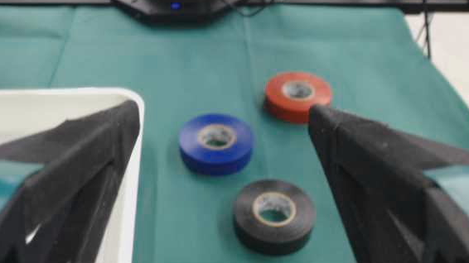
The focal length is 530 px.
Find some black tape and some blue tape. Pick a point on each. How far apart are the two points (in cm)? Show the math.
Black tape: at (274, 214), depth ≈ 47.3 cm
Blue tape: at (205, 156), depth ≈ 50.5 cm
Offset across the image ≈ 7.9 cm
Depth offset = 50.5 - 47.3 = 3.2 cm
Straight-line distance = √(offset across the image² + depth offset²) = √(7.9² + 3.2²) = 8.5 cm
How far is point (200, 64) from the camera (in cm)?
66.7
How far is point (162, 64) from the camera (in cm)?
66.4
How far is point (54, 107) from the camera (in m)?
0.53
